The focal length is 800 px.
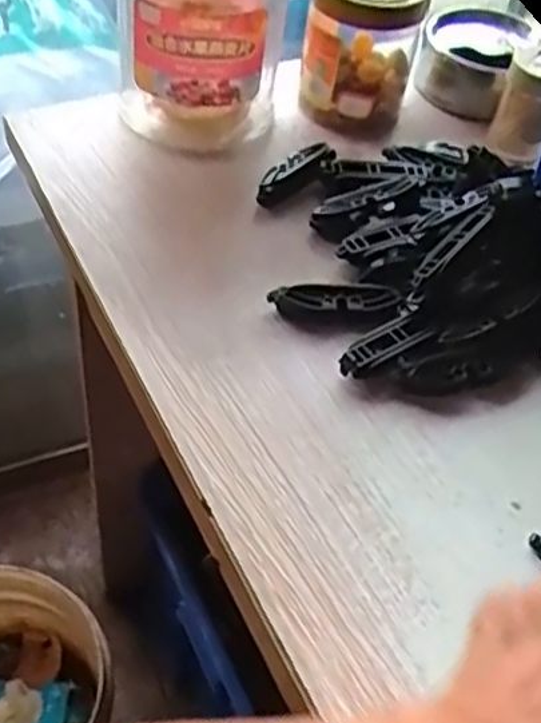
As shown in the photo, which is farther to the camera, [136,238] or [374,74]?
[374,74]

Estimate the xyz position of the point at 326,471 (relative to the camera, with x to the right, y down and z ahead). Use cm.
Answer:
(2.9, 5.7, 42.1)

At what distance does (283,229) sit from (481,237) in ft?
0.46

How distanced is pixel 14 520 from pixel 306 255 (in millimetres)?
807

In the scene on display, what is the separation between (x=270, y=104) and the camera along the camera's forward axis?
0.61 m

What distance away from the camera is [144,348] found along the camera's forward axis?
0.46 meters

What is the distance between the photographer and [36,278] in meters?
1.22

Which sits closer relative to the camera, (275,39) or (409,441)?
(409,441)

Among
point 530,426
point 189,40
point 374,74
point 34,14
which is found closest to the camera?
point 530,426

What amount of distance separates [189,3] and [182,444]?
335 millimetres

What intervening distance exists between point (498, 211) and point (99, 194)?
0.879 feet

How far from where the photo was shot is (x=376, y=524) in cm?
40.6

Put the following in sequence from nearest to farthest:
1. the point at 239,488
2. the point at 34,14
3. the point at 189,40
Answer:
the point at 239,488, the point at 189,40, the point at 34,14

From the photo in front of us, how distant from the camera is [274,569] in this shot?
385 mm

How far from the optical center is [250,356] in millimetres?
472

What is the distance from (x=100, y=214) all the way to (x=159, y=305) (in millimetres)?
89

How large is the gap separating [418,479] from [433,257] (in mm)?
139

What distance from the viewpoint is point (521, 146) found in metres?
0.62

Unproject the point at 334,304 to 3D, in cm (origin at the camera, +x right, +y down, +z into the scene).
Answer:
(3.8, -3.5, 48.4)

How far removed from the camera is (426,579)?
391 mm

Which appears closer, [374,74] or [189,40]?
[189,40]

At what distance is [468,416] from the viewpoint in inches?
17.94

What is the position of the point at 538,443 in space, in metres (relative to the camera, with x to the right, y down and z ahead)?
(0.148, 0.045, 0.449)
